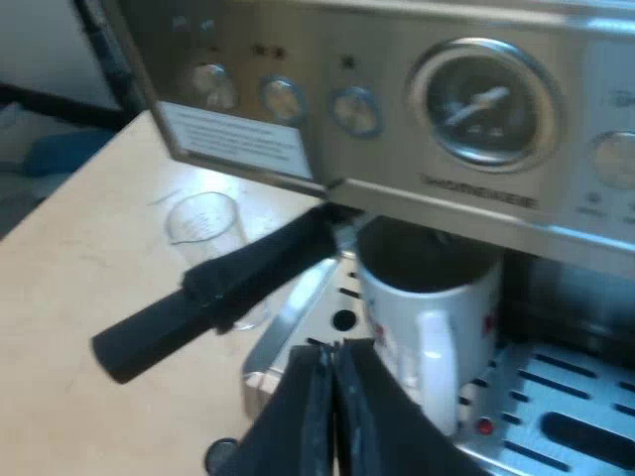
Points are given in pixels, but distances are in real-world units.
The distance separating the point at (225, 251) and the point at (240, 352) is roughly 9.7 cm.
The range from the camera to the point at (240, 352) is 48.2 cm.
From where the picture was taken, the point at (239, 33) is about 21.0 cm away.
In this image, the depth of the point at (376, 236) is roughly 33.8 cm.
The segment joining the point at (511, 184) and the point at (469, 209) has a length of 2.0 cm.
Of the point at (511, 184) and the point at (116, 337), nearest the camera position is the point at (511, 184).
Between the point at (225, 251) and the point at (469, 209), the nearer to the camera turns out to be the point at (469, 209).
